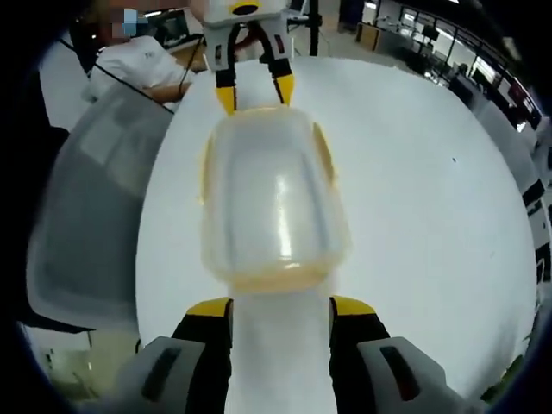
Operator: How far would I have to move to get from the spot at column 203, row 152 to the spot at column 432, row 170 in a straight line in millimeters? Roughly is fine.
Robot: I get 393mm.
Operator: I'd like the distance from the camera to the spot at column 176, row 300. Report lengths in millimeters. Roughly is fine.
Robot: Roughly 177mm.
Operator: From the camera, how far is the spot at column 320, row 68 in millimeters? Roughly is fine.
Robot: Its depth is about 388mm.
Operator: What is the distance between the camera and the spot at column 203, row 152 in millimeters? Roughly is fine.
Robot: The camera is 264mm from the spot at column 203, row 152.
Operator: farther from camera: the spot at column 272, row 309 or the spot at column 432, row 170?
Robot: It's the spot at column 432, row 170.
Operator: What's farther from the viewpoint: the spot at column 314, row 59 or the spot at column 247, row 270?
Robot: The spot at column 314, row 59 is farther.
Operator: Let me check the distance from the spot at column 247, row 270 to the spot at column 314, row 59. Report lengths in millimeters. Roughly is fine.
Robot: I get 632mm.
